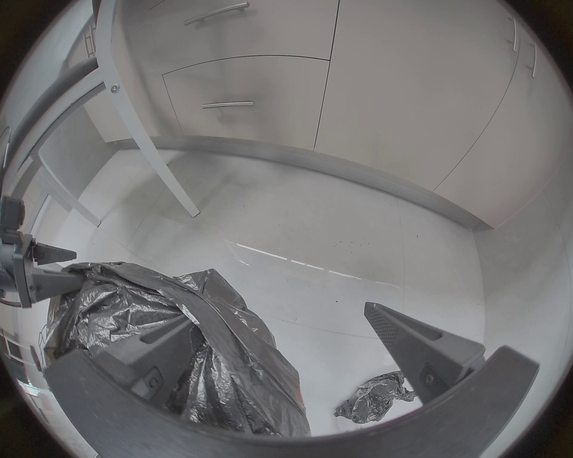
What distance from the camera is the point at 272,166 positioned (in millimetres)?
512

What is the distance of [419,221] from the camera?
434 mm

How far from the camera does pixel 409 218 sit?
1.429 ft

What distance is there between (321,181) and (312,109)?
9.13 inches

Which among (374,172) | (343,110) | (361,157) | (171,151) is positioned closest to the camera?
(343,110)

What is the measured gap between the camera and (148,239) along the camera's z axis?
35.8cm

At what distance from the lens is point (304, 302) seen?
312mm

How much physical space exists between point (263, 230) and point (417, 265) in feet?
1.468

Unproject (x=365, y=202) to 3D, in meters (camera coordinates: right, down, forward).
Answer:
(0.249, -0.082, 0.455)

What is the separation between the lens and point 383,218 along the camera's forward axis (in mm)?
430

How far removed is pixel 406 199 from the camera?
47.1 centimetres

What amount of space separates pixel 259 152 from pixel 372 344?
64.4 cm

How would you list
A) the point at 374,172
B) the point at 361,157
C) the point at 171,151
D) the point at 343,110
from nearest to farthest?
the point at 343,110 < the point at 361,157 < the point at 374,172 < the point at 171,151

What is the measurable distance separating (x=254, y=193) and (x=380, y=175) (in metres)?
0.400

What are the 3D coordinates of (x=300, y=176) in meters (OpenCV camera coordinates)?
(0.046, -0.171, 0.493)

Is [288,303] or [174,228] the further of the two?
[174,228]

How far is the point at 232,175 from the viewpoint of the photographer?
485mm

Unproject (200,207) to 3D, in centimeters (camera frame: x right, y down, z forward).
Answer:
(-25.2, -6.1, 41.7)

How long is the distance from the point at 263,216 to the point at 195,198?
0.229m

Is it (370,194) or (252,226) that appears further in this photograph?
(370,194)

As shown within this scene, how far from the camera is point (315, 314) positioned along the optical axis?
0.985 feet

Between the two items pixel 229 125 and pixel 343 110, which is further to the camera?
pixel 229 125

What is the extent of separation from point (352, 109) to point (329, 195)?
0.247m
